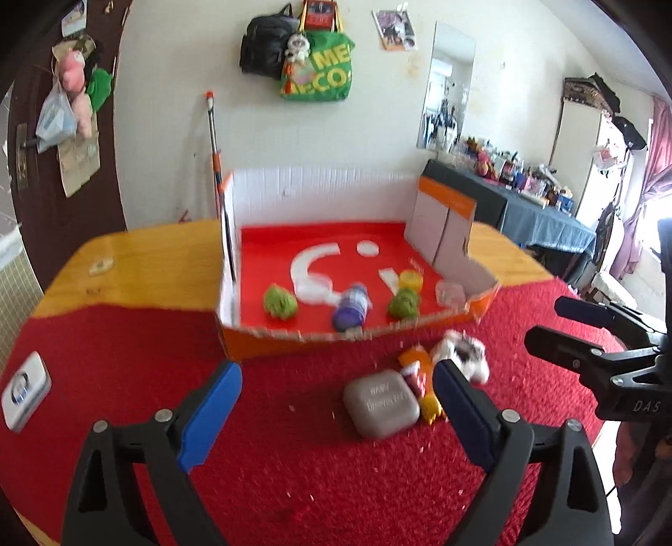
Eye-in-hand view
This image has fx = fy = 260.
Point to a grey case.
(381, 404)
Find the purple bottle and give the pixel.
(352, 310)
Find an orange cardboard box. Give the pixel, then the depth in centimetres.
(269, 342), 18.0 centimeters
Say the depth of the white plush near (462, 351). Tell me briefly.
Around 21.3 centimeters.
